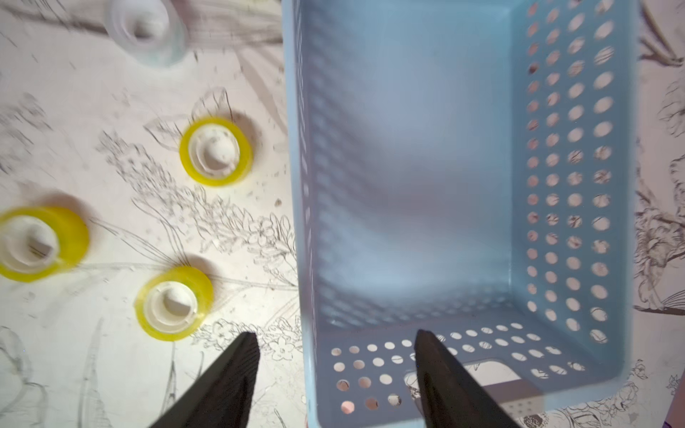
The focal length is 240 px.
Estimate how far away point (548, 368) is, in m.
0.17
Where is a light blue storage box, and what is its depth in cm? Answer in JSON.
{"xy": [462, 123], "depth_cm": 21.8}
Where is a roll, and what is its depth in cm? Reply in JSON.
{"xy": [174, 300], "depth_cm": 19.3}
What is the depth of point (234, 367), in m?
0.08
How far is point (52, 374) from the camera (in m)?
0.18
